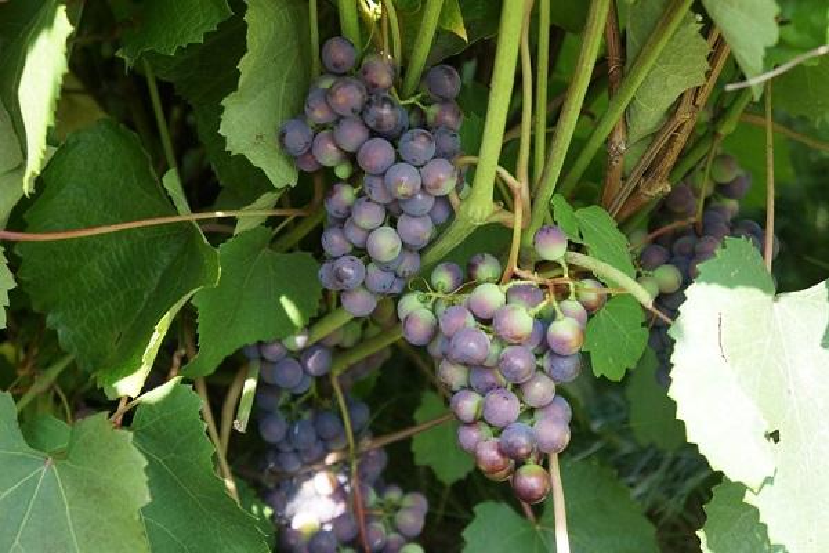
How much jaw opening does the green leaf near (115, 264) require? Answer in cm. 8.6 centimeters
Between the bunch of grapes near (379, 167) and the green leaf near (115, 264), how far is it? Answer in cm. 15.4 centimeters
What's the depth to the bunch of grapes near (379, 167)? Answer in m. 0.695 meters
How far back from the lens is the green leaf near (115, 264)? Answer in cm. 78.5 centimeters
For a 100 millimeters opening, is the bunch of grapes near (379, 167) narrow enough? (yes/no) Yes
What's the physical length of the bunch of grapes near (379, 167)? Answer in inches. 4.1 inches
